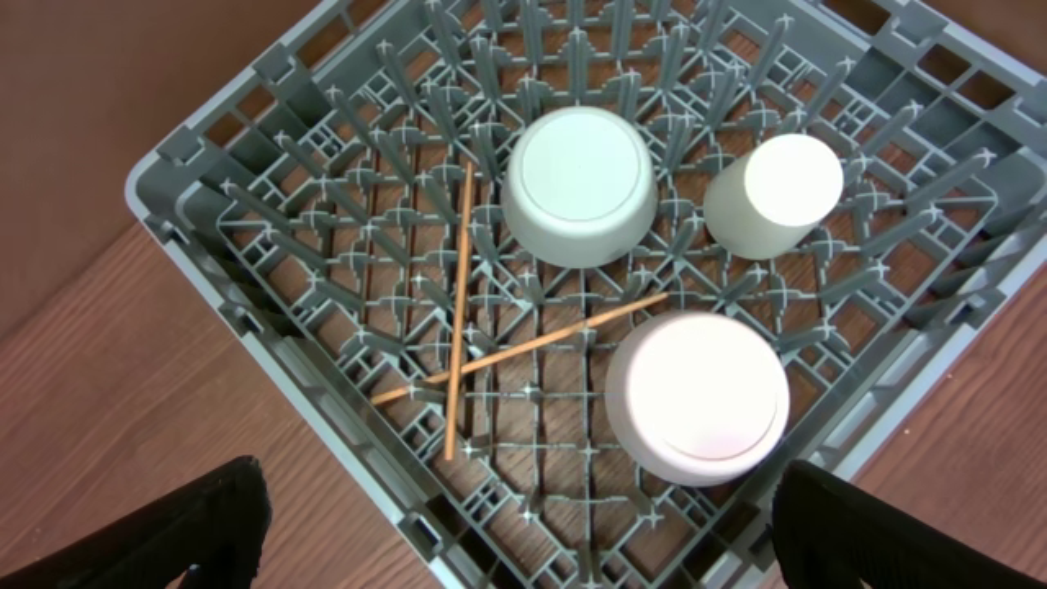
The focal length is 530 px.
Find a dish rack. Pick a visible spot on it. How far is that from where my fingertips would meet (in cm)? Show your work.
Where the fingertips would meet: pixel (517, 487), depth: about 9.5 cm
Dish rack: pixel (292, 195), depth: about 46.5 cm
Forward = object depth - fingertip depth = 46.5 - 9.5 = 37.0 cm
Right of the fingertips: about -19.9 cm
Down from the fingertips: about -12.0 cm
Straight-line distance = sqrt(forward^2 + right^2 + down^2) = sqrt(37.0^2 + (-19.9)^2 + (-12.0)^2) = 43.7 cm
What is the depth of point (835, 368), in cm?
39.9
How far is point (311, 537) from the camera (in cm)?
41.6
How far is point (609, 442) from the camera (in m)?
0.404
